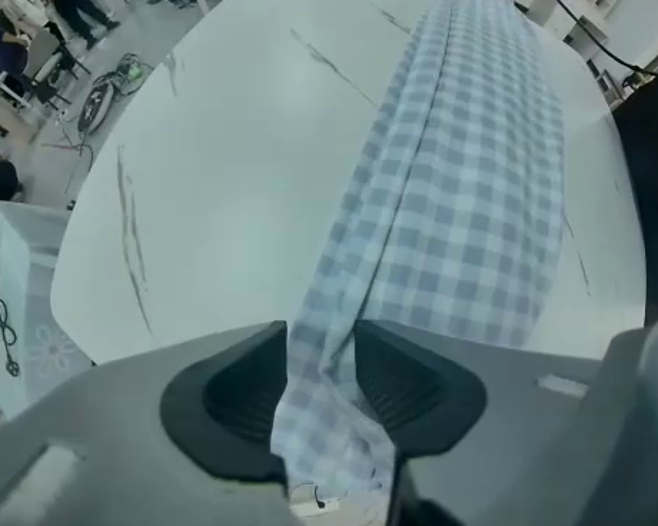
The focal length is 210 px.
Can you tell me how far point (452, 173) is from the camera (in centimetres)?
12.9

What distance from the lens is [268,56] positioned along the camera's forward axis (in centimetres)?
14.5

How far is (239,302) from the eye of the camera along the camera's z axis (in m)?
0.136

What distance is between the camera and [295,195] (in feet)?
0.459

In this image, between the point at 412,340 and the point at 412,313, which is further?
the point at 412,313

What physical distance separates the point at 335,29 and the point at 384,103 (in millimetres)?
127

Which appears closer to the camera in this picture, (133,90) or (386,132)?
(386,132)

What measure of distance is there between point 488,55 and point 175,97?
1.111ft

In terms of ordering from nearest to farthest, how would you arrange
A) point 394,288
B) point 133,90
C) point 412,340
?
point 412,340 < point 394,288 < point 133,90

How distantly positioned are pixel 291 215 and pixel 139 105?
0.215 meters

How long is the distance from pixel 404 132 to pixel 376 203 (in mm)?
61

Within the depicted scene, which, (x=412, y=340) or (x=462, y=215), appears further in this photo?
(x=462, y=215)

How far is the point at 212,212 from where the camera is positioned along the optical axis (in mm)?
138

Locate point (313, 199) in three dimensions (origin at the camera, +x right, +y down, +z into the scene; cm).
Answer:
(-1.0, -4.3, 14.0)

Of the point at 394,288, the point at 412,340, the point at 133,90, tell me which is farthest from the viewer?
the point at 133,90

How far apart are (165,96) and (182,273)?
182 mm

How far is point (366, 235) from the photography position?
0.130m

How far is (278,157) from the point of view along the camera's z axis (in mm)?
141

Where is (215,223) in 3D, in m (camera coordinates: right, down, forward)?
(-0.080, -0.025, 0.138)

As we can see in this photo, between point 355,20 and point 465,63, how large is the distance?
13.6cm

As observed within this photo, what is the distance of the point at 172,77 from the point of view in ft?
0.462

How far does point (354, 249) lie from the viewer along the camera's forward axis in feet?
0.431

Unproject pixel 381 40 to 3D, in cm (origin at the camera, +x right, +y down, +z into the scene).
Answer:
(6.0, -22.7, 14.9)
